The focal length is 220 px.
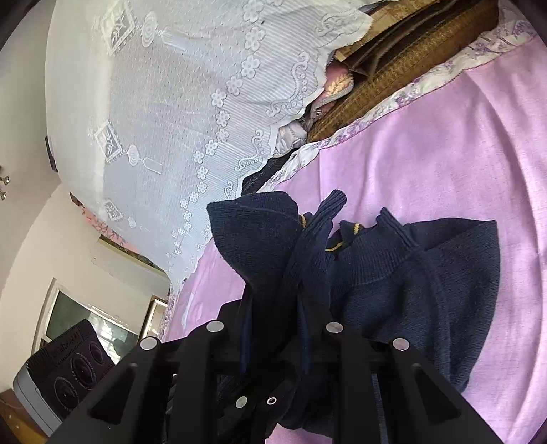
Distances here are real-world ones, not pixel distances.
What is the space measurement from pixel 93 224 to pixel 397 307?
2.08m

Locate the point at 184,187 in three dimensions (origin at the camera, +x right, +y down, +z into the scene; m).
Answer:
(-0.303, -0.118, 0.705)

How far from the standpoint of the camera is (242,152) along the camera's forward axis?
570 millimetres

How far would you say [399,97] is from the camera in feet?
0.75

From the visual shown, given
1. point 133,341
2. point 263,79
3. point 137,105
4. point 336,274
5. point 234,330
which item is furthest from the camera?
point 133,341

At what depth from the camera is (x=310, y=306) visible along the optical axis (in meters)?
0.09

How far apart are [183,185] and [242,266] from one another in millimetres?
670

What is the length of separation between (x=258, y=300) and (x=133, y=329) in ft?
6.47

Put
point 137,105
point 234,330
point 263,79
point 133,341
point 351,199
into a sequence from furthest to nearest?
point 133,341 → point 137,105 → point 263,79 → point 351,199 → point 234,330

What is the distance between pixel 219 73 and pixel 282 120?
17.5 cm

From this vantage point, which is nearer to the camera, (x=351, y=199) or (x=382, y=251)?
(x=382, y=251)

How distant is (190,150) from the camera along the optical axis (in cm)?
58.6

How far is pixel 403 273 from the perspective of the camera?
15.2cm

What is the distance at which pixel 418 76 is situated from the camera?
0.26 meters

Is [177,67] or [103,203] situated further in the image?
[103,203]

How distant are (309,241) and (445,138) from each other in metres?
0.17

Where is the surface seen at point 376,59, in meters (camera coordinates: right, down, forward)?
(0.178, -0.286, 0.275)

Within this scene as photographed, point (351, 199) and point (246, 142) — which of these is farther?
point (246, 142)

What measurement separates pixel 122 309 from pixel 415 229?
202.2 centimetres

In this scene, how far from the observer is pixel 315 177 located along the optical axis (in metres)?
0.34

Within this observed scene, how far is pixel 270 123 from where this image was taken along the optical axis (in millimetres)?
465

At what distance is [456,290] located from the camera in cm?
10.9

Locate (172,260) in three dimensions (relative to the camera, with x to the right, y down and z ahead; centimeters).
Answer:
(-52.9, 19.7, 105.4)
